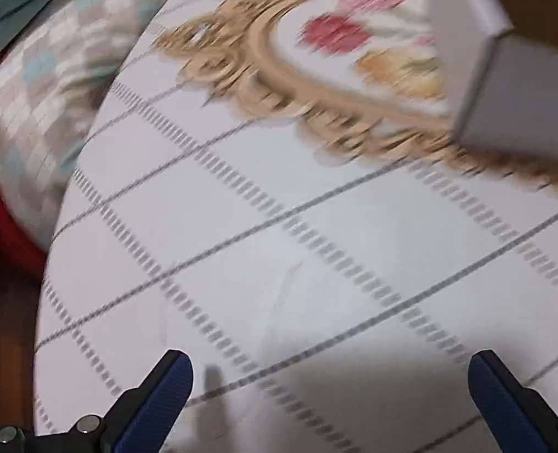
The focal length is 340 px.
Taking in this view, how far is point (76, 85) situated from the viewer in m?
0.229

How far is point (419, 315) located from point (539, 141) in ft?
0.348

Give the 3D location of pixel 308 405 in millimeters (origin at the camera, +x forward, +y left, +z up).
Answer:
(118, -10, -70)

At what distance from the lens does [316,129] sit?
0.537 ft

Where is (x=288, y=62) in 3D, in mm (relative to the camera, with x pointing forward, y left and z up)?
(187, -3, 99)

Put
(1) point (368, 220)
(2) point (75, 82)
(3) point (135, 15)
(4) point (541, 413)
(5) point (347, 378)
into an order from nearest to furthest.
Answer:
(4) point (541, 413) < (5) point (347, 378) < (1) point (368, 220) < (2) point (75, 82) < (3) point (135, 15)

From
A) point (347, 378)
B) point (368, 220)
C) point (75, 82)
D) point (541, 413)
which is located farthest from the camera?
point (75, 82)

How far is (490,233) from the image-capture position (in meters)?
0.128

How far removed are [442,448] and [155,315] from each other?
137 millimetres

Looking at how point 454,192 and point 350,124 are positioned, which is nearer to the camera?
point 454,192

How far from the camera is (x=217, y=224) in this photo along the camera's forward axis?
154mm

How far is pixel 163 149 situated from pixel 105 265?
70 millimetres

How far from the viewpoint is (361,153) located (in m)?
0.154

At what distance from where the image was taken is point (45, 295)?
0.531 ft

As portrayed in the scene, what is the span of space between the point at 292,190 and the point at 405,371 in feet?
0.301

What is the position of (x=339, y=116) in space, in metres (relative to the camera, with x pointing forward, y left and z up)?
(0.164, -0.030, 0.057)

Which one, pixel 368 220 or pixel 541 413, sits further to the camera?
pixel 368 220

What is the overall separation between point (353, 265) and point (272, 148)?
70 mm

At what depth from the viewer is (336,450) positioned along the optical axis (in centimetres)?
10.9

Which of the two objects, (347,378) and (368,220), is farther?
(368,220)

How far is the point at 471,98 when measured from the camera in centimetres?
11.5

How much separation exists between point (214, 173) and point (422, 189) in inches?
3.92

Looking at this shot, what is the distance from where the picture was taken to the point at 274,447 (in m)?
0.114
